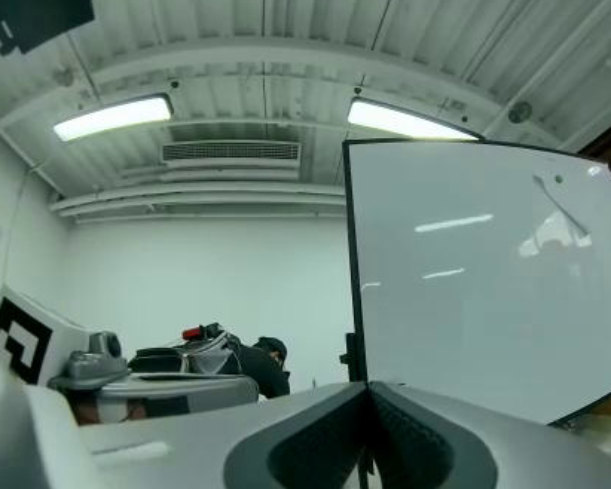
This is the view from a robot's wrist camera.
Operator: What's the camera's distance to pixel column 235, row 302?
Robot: That's 2434 mm.
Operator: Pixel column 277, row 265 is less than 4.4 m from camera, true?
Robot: yes
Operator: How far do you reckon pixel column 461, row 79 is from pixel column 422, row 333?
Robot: The distance is about 1910 mm.
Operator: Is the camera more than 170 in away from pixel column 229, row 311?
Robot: no
